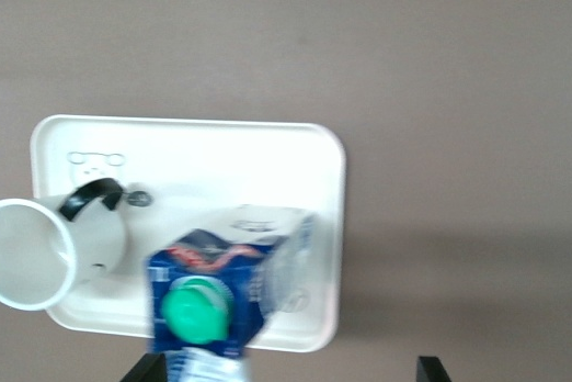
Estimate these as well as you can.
- Suppose the green cap at (197,306) and the cup trade spots. Would the green cap at (197,306) then be the one farther right in the image?
- No
- If y increases upward from the bottom of the image, is the y of the green cap at (197,306) minus the y of the black handle positive or negative?
- Negative
- An arrow drawn on the photo from the black handle to the green cap at (197,306) points which way horizontally, right or left?
- Right
- If the arm drove the camera straight at either of the green cap at (197,306) or the black handle at the same speed, which would leave less time to stop before impact?
- The green cap
- Could a small leftward step, from the camera's view, help line the gripper up with the cup?
- Yes
